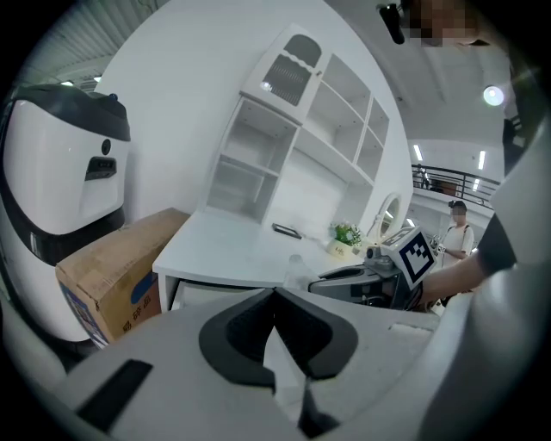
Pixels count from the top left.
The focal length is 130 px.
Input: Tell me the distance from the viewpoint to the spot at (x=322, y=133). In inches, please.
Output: 31.5
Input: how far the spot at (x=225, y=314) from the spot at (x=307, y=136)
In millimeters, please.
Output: 731
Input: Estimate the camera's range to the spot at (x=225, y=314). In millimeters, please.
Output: 60
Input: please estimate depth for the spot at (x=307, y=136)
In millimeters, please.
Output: 577
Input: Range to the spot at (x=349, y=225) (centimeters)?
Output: 58.6
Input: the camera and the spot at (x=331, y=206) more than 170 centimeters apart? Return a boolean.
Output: False
